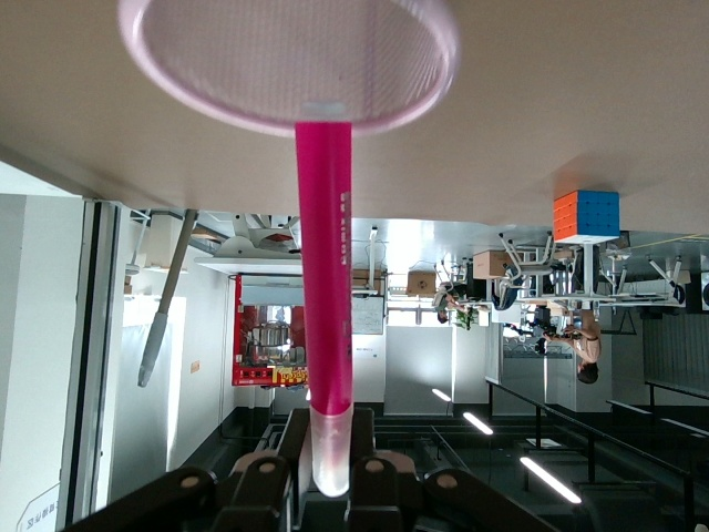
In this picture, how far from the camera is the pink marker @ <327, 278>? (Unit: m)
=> 0.114 meters.
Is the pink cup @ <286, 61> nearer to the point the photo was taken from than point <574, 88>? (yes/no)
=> Yes.
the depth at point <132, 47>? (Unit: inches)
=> 4.3 inches.
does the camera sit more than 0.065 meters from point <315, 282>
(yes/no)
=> Yes.
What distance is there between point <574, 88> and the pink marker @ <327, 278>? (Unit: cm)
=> 28.9 centimeters.
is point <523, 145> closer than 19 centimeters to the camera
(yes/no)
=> No.
